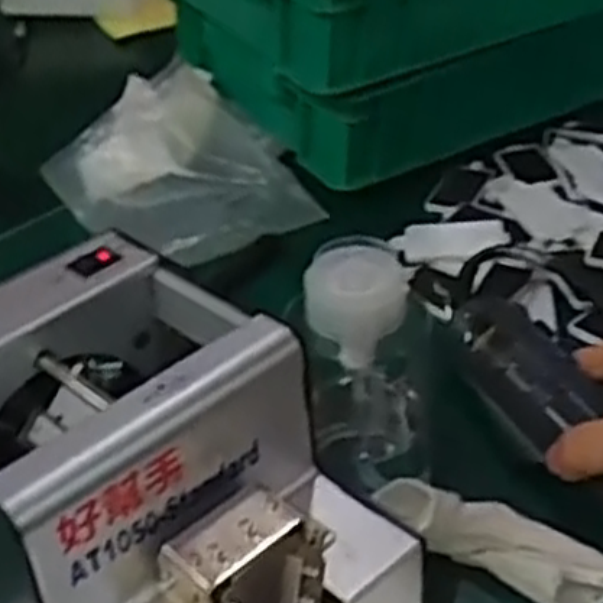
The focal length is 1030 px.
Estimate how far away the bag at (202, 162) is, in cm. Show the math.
Edge pixels: (130, 74), (289, 231)
Physical size ≈ 15.9 cm
Size in pixels = √((289 − 130)² + (231 − 74)²) = 223 px
Distance = focal length × physical size / size in pixels = 1030 × 15.9 / 223 = 73.4 cm
